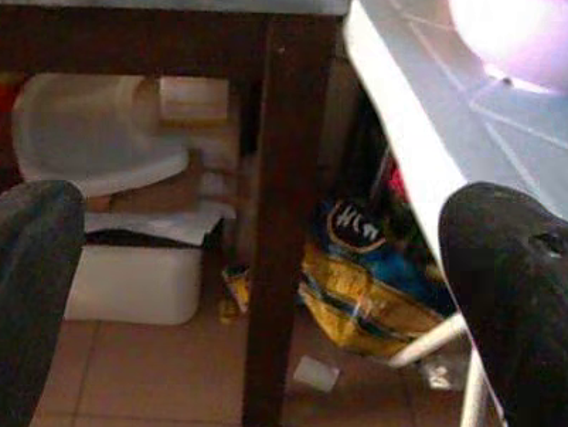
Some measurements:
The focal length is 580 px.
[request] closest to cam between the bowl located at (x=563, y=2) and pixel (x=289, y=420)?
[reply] The bowl located at (x=563, y=2)
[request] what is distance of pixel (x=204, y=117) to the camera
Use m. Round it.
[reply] About 1.03 metres
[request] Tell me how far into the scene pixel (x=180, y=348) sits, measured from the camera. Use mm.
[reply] About 1016 millimetres
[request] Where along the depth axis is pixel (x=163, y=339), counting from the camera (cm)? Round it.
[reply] About 102 centimetres
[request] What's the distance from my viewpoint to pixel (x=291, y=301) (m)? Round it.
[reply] About 0.74 metres
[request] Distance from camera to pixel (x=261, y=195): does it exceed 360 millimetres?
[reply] Yes
